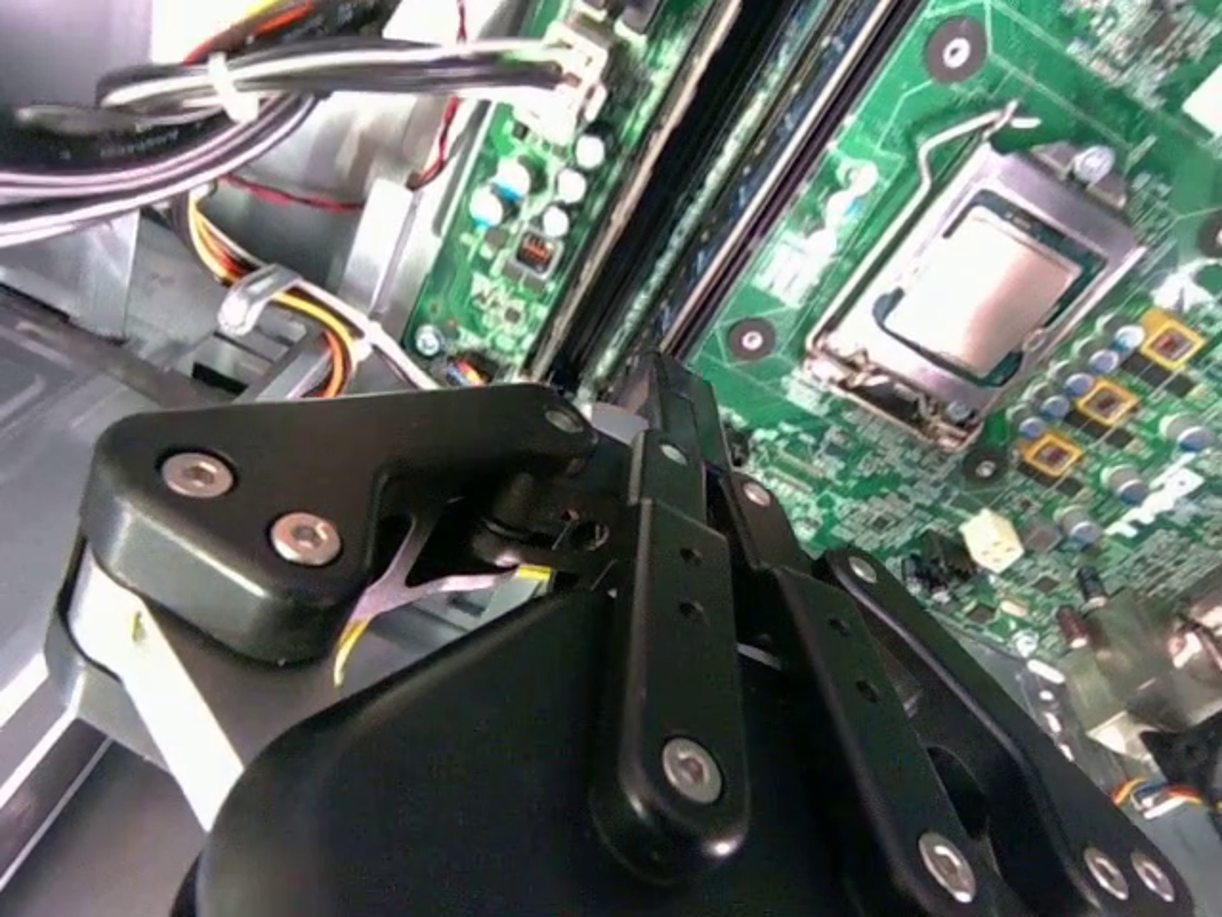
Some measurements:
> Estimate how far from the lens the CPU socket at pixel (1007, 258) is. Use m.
0.168 metres
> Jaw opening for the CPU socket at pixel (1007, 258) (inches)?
2.6 inches
